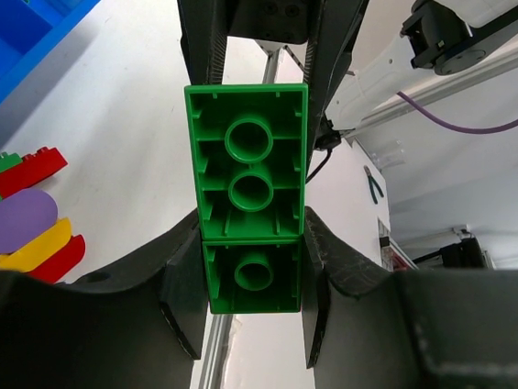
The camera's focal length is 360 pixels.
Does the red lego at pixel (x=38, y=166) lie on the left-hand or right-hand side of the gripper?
left
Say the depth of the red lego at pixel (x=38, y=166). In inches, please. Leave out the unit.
12.2
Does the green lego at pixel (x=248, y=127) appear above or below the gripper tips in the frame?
above
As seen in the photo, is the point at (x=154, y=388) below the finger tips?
yes
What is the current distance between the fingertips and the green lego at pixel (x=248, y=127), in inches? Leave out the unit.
1.8
